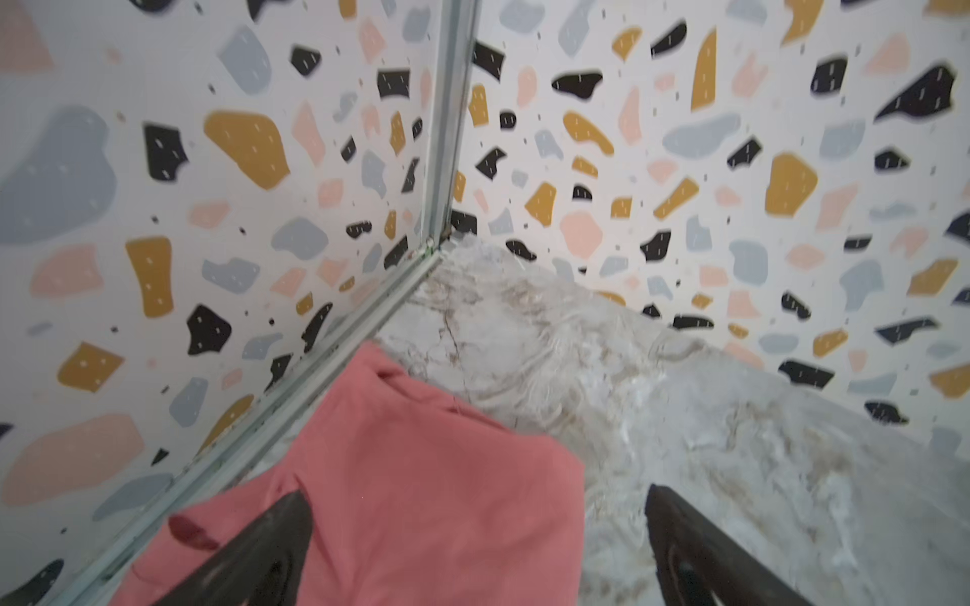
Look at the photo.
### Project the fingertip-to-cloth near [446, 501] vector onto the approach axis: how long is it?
9.5 cm

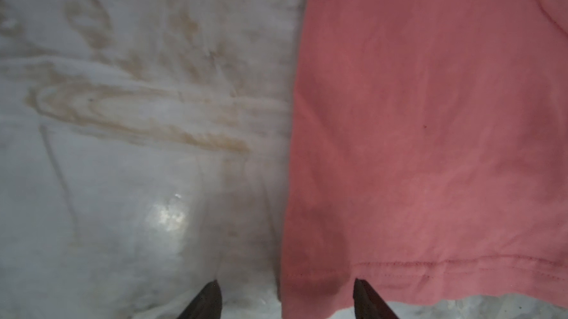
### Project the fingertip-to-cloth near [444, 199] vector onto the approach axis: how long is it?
3.2 cm

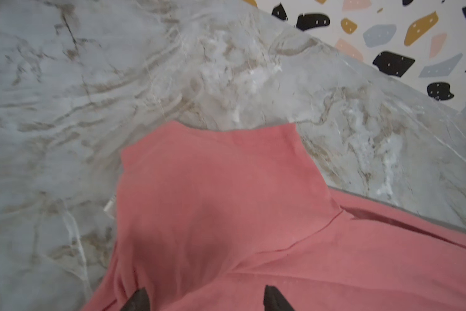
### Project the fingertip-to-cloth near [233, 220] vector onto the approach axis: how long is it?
7.1 cm

